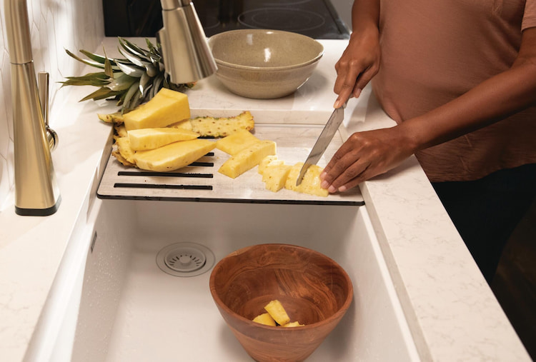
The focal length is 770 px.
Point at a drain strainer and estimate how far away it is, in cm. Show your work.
Position in the image: (185, 259)
Edges: (156, 260), (214, 259)
Apparent span = √((214 − 156)² + (260 − 259)²) = 58 px
Physical span ≈ 10.6 cm
Depth = focal length × physical span ÷ apparent span = 770 × 10.6 ÷ 58 = 140.7 cm
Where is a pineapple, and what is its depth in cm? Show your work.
Position in the image: (125, 76)
Edges: (66, 77), (194, 84)
Apparent span = √((194 − 66)² + (84 − 77)²) = 128 px
Physical span ≈ 24.0 cm
Depth = focal length × physical span ÷ apparent span = 770 × 24.0 ÷ 128 = 144.4 cm
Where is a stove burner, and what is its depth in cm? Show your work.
Position in the image: (281, 19)
Edges: (238, 17), (325, 21)
Apparent span = √((325 − 238)² + (21 − 17)²) = 87 px
Physical span ≈ 20.8 cm
Depth = focal length × physical span ÷ apparent span = 770 × 20.8 ÷ 87 = 184.1 cm
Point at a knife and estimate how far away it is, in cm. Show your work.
Position in the image: (323, 141)
Edges: (296, 185), (346, 101)
Apparent span = √((346 − 296)² + (185 − 101)²) = 98 px
Physical span ≈ 17.3 cm
Depth = focal length × physical span ÷ apparent span = 770 × 17.3 ÷ 98 = 135.9 cm
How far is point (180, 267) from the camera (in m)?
1.405
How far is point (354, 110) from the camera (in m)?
1.535
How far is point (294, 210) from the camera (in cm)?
149.9
